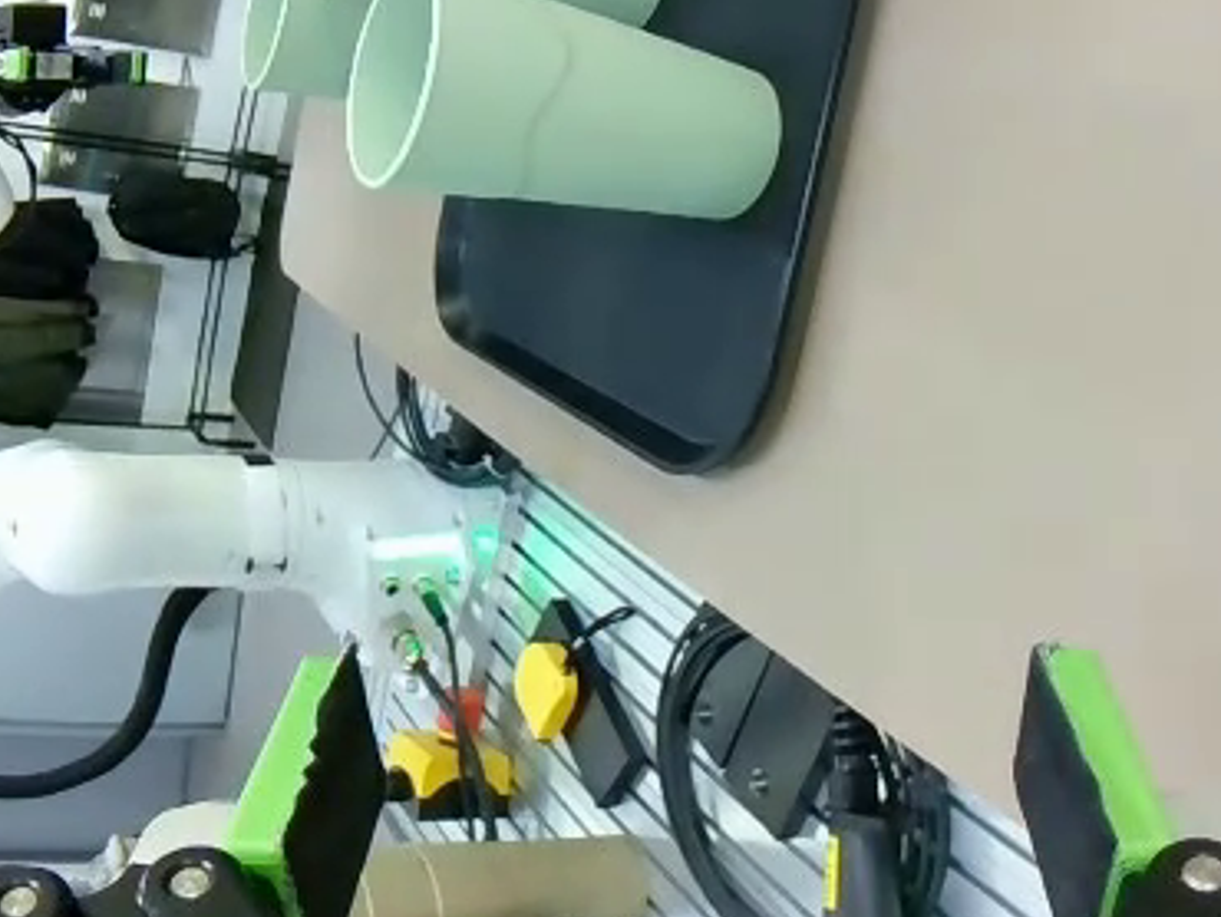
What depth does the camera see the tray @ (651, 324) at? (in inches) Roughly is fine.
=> Looks like 21 inches.
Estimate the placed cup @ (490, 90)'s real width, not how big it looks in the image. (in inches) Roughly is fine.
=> Around 3 inches across.
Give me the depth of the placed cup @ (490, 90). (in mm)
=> 398 millimetres from the camera.
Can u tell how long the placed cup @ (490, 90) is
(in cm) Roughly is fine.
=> around 17 centimetres
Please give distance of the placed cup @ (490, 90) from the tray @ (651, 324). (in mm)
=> approx 175 millimetres
